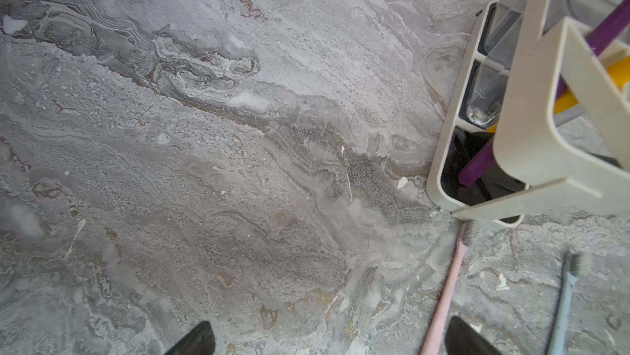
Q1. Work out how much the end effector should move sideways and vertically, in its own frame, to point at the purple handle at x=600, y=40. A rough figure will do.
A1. Right 14 cm; up 10 cm

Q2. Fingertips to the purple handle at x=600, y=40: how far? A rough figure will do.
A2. Approx. 19 cm

